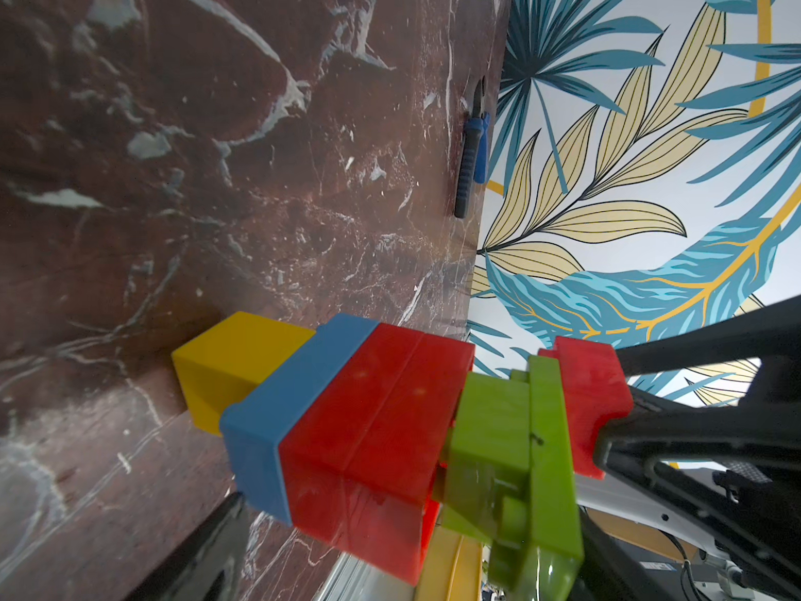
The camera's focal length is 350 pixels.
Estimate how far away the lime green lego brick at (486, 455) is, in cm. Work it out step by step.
Actual size ≈ 1.9 cm
Opposite edges: (450, 451), (530, 460)
Size in pixels = √((530 - 450)² + (460 - 451)²) = 81 px
Depth = focal length × actual size / size in pixels = 350 × 1.9 / 81 = 8.2 cm
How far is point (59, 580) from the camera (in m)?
0.104
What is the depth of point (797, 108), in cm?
49.0
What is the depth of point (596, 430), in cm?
10.8
